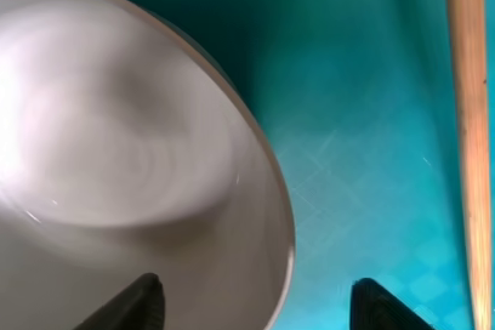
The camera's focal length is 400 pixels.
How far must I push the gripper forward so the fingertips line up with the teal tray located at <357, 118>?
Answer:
45 millimetres
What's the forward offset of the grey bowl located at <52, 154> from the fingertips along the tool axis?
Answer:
45 millimetres
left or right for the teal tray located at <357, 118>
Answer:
right
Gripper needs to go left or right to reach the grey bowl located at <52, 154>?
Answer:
left
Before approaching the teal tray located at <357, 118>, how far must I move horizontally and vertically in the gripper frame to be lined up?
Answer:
31 millimetres to the right / 28 millimetres up
